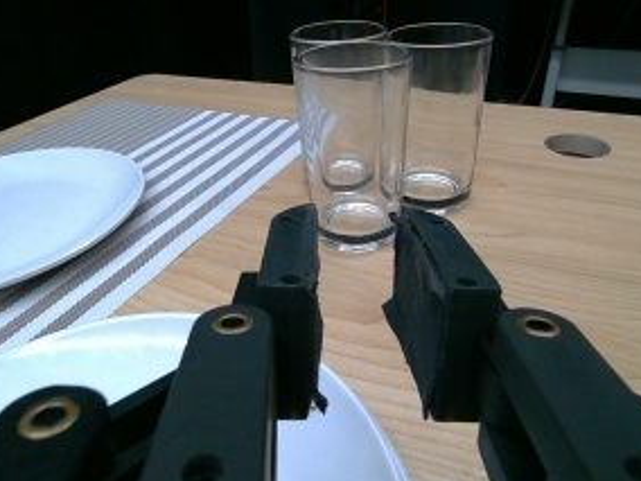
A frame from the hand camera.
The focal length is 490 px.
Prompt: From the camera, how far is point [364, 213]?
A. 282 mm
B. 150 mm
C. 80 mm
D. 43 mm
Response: A. 282 mm

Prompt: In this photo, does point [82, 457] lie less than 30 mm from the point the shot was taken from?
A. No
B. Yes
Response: A. No

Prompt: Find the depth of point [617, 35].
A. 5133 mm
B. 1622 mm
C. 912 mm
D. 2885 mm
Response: B. 1622 mm

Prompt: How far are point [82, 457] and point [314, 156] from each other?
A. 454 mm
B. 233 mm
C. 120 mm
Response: B. 233 mm

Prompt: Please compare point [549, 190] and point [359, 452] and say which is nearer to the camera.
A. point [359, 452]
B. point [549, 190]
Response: A. point [359, 452]

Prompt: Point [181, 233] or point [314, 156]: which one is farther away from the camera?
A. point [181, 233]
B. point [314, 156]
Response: A. point [181, 233]

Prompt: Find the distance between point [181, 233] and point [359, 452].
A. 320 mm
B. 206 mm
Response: B. 206 mm

